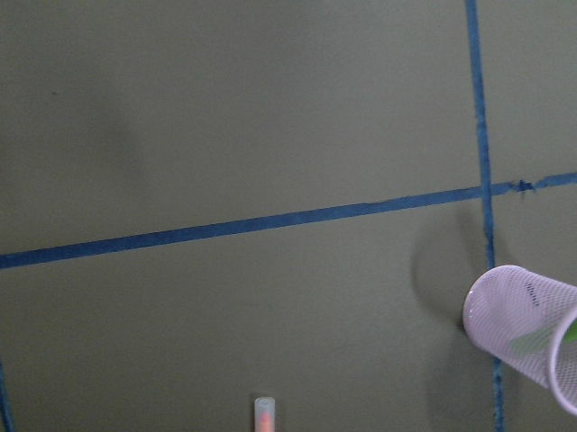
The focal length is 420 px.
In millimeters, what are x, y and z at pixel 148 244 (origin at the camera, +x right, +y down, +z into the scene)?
(-104, 19, 309)

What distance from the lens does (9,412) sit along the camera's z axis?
303 mm

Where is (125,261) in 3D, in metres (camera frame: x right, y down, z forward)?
(-0.120, 0.032, 0.307)

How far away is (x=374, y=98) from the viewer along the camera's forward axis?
33.0cm

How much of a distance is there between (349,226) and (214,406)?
18.0 centimetres

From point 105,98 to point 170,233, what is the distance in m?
0.105

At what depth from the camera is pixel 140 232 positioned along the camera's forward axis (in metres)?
0.307

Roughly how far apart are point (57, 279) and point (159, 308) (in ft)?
0.242

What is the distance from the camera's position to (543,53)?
355mm

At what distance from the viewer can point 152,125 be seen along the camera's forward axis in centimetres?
30.0

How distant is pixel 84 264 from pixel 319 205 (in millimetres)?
179

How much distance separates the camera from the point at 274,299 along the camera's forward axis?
0.334 meters

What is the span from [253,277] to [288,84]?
0.494 ft

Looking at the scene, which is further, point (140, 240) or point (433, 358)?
point (433, 358)

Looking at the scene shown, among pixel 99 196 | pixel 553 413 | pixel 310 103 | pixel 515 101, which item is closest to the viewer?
pixel 99 196

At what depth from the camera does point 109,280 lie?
0.307 meters

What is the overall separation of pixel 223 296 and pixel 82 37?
20.8 centimetres

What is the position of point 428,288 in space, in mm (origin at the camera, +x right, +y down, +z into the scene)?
(120, 60, 360)

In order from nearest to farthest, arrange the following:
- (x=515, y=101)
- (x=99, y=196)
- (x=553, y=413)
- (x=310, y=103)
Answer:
(x=99, y=196), (x=310, y=103), (x=515, y=101), (x=553, y=413)

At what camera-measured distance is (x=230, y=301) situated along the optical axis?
1.072ft

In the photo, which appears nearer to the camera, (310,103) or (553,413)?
(310,103)

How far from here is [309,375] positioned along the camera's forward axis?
34.7 centimetres
